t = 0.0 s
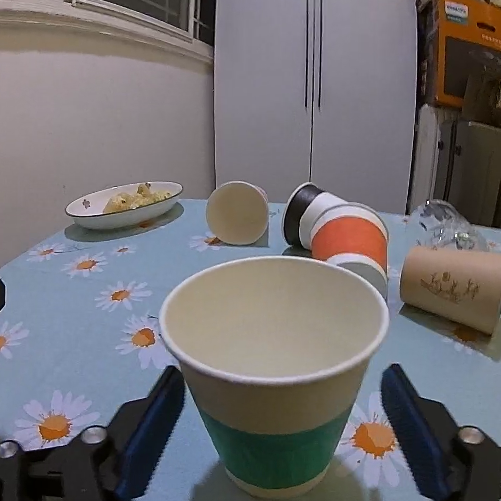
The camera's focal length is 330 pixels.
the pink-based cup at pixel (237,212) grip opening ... 0.077 m
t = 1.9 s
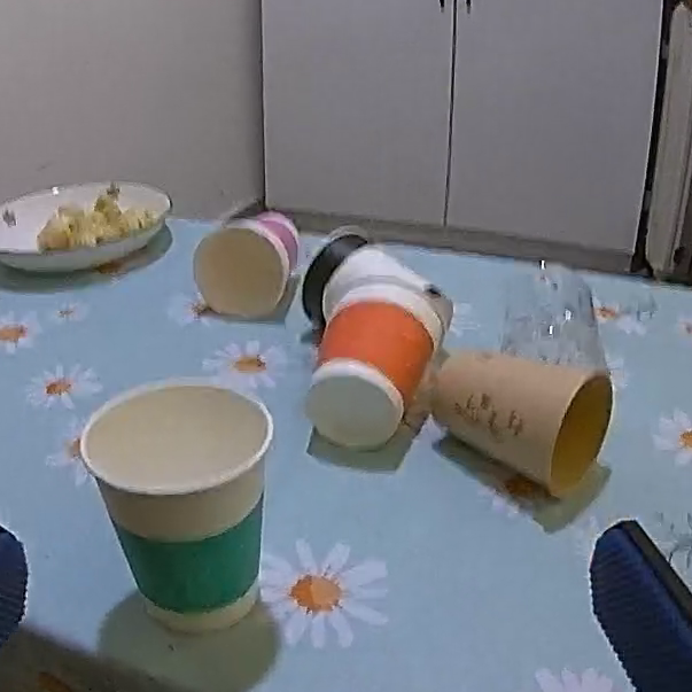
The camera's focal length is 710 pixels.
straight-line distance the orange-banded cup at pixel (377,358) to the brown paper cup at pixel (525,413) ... 0.090 m
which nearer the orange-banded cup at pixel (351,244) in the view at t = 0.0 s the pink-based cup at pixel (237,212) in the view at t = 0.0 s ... the orange-banded cup
